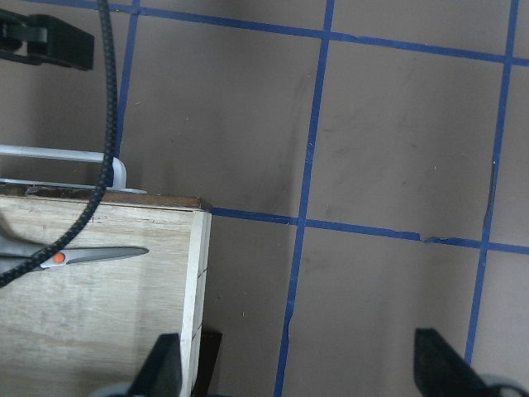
### is the scissors at pixel (x=15, y=250) more right than the gripper fingers
A) Yes B) No
B)

### If the end effector travels 100 millimeters straight along where it's pointed, does it stop short of the scissors at pixel (x=15, y=250)?
A) Yes B) No
A)

